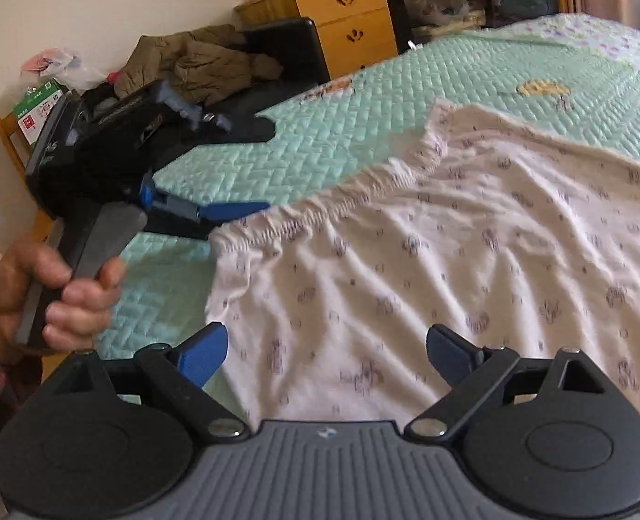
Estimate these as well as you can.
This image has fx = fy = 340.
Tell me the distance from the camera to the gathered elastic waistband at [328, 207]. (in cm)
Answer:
28.9 cm
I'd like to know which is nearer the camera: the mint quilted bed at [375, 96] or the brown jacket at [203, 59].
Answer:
the mint quilted bed
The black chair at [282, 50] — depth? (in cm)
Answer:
103.7 cm
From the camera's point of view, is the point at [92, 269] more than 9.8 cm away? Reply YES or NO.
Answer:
YES
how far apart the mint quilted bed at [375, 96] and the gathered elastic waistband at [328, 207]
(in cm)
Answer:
26.7 cm
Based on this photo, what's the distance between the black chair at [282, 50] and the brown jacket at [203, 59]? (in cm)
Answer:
28.0 cm
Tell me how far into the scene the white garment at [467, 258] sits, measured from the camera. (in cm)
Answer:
21.7 cm
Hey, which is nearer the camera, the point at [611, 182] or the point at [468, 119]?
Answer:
the point at [611, 182]
